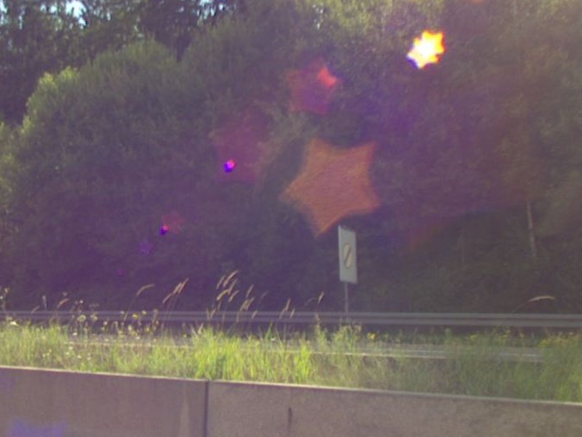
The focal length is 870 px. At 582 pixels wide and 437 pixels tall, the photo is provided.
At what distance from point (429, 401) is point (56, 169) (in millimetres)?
34269

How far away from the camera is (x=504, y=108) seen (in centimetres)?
2685

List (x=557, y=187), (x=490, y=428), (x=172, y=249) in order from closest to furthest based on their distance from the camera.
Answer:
(x=490, y=428) → (x=557, y=187) → (x=172, y=249)

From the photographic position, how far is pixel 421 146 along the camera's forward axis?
1103 inches

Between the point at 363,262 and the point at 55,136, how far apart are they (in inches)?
552

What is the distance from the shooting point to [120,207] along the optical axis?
1500 inches

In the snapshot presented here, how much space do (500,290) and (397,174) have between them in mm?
4889

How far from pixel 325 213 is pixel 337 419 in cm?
2740

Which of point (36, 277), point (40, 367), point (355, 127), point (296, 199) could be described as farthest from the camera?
point (36, 277)

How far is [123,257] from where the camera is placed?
3231 centimetres

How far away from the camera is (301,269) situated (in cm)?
3103

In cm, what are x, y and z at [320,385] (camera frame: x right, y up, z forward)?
(19, -112, 614)

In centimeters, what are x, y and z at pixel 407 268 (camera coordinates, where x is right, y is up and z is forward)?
(376, -168, 3117)

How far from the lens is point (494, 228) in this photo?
3036 cm

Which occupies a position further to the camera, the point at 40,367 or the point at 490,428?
the point at 40,367

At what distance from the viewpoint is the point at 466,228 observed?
28.7m

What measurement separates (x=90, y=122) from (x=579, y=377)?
29566 mm

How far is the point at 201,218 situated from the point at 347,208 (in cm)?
502

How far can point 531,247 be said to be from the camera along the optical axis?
26692 mm

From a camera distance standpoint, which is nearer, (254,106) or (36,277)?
(254,106)

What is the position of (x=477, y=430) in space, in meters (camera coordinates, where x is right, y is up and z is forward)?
(1.11, -1.27, 5.67)

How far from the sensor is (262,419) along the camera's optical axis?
20.7ft
